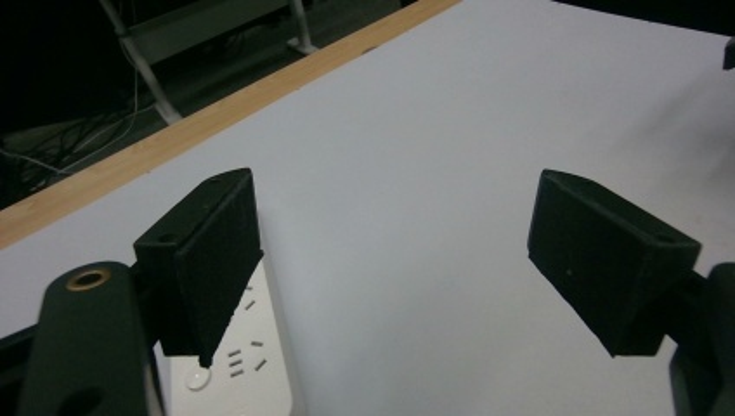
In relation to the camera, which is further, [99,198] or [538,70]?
[538,70]

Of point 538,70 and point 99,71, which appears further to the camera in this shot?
point 99,71

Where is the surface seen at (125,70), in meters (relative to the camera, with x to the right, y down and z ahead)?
(-1.064, -0.607, 1.640)

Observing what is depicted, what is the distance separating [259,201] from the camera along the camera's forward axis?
0.36m

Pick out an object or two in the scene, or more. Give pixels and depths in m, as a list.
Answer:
- power strip (247, 364): 0.224 m

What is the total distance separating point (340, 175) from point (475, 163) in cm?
13.1

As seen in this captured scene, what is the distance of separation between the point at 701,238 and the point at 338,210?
284 mm

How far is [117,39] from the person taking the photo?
5.066 ft

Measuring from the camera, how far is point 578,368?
9.08 inches

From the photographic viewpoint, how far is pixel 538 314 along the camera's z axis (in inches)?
10.10

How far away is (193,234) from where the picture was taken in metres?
0.07

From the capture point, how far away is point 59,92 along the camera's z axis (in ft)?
5.11

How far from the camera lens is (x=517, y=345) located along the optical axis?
0.801 ft

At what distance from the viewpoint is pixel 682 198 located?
12.02 inches

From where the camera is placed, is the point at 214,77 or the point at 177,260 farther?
the point at 214,77

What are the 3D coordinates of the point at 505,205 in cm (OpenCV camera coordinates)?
(11.8, -0.3, 32.3)

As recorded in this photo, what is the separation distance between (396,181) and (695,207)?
0.24m

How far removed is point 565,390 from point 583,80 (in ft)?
1.15
